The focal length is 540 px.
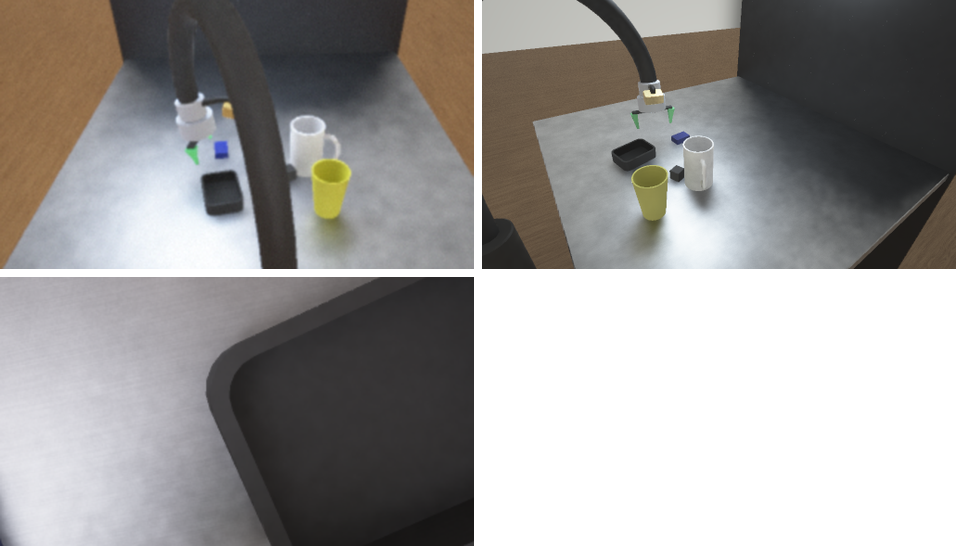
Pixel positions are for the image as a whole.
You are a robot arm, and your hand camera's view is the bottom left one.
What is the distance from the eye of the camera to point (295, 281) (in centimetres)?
16.7

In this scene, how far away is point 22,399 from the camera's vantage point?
16.1 centimetres

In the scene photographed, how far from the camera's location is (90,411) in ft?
0.54

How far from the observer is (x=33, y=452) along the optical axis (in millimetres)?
162

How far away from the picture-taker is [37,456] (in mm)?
162

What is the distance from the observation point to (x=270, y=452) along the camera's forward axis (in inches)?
6.56

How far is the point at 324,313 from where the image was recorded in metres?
0.14
